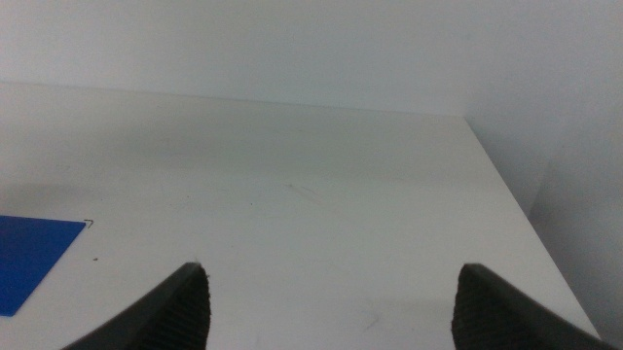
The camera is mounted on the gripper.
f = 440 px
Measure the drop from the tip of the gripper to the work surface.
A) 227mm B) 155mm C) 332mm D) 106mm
B)
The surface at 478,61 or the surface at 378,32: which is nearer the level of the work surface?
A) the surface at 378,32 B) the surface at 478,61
B)
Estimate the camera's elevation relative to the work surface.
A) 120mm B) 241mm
B)
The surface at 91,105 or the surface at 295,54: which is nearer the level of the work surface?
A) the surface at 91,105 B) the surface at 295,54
A)
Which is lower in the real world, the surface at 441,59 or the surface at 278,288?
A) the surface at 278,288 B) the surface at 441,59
A)
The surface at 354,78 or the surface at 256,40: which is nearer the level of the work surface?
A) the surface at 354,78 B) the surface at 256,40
A)
